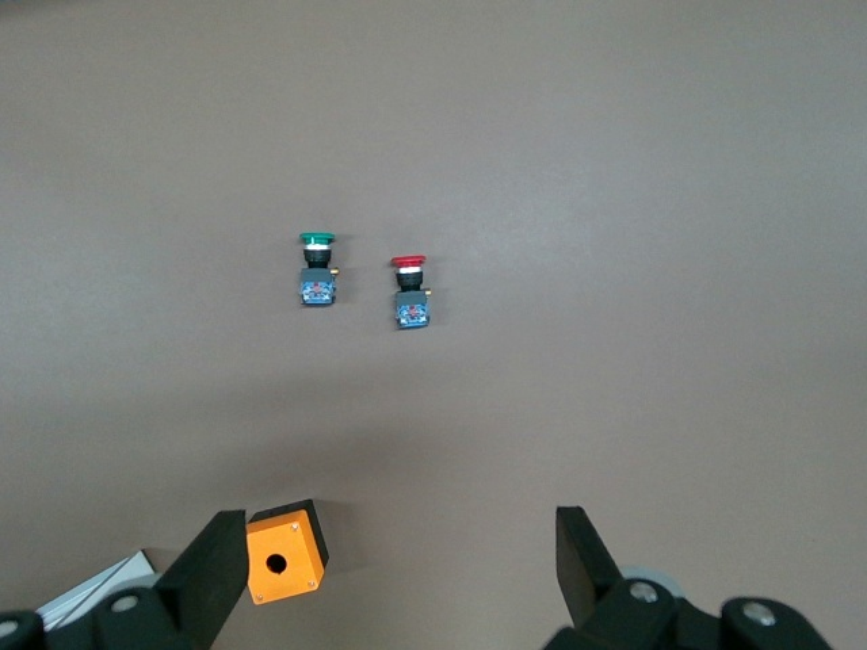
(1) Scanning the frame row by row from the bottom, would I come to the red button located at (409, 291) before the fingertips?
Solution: no
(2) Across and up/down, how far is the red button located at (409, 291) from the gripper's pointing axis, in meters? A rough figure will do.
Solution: 0.01 m to the left, 0.05 m up
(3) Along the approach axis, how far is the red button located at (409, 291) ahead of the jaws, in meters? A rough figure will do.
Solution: 0.41 m
